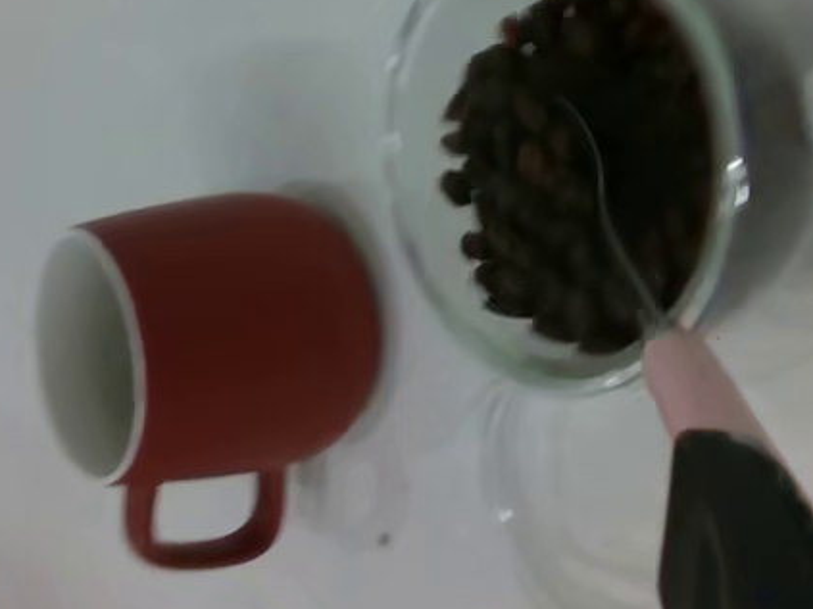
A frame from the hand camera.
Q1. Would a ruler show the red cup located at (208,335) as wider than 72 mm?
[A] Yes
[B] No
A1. A

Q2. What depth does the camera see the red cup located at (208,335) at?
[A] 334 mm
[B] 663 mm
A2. A

